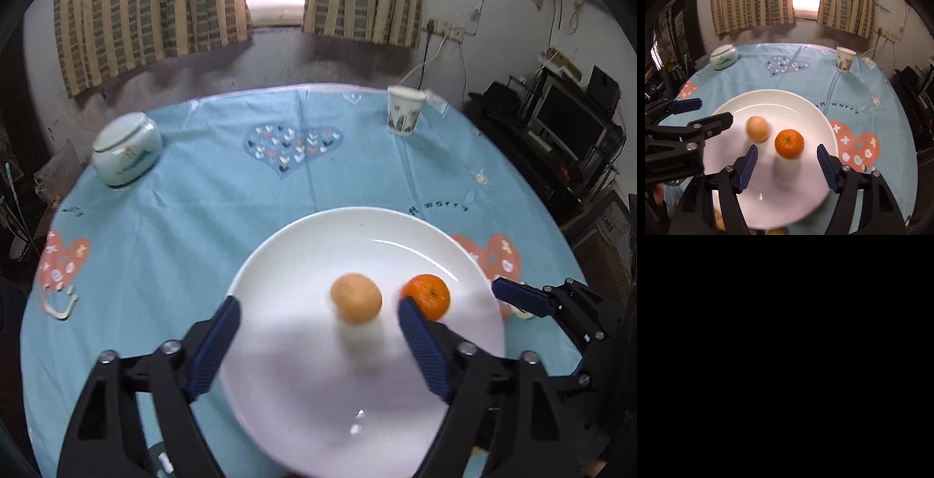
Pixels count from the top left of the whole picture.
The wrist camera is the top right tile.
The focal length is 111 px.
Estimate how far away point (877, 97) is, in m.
0.25
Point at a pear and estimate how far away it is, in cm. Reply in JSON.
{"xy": [757, 128], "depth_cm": 18.3}
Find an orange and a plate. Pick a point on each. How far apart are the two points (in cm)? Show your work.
Orange: at (789, 143), depth ≈ 15.6 cm
Plate: at (771, 208), depth ≈ 12.8 cm
Gap across the image ≈ 10.5 cm
Depth gap = 15.6 − 12.8 = 2.8 cm
Straight-line distance = √(gap across the image² + depth gap²) = √(10.5² + 2.8²) = 10.9 cm
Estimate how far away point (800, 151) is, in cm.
15.6
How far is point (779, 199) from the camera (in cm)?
13.8
